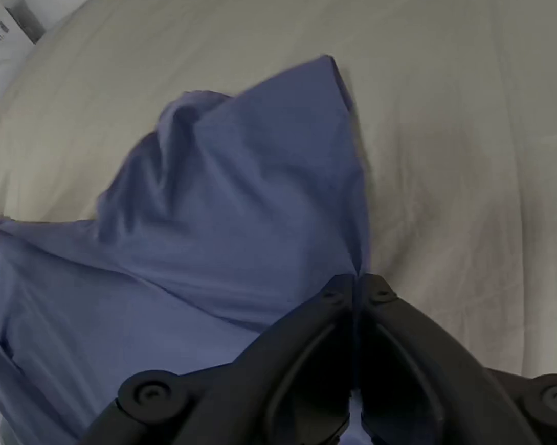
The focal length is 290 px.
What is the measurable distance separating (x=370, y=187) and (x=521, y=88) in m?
0.128

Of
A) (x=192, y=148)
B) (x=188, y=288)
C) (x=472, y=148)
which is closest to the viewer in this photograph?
(x=472, y=148)

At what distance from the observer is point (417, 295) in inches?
5.29

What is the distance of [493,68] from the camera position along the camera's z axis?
0.139 metres

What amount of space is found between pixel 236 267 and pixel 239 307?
0.024 metres

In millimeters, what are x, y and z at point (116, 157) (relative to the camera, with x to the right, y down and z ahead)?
(-158, -52, 253)

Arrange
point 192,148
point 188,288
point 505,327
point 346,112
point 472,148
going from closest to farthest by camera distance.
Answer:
point 505,327, point 472,148, point 346,112, point 188,288, point 192,148

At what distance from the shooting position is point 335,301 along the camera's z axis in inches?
3.67

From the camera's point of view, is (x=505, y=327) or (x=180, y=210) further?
(x=180, y=210)

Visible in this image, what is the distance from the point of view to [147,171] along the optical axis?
223 mm

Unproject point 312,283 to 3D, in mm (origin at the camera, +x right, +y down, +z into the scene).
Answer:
(17, 33, 156)

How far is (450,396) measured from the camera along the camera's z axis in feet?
0.157

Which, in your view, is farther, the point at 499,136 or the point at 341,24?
the point at 341,24

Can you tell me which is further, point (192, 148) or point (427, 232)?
point (192, 148)

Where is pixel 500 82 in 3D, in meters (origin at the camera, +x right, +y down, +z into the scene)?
(0.145, -0.089, 0.135)

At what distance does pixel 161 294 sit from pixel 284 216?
0.110 metres

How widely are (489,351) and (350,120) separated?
0.515 ft

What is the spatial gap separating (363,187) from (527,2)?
0.238 metres

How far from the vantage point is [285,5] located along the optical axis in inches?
9.30

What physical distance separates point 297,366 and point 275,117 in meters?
0.158

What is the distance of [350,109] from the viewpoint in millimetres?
172

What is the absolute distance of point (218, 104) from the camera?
214mm

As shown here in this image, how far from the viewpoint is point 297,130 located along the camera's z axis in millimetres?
179
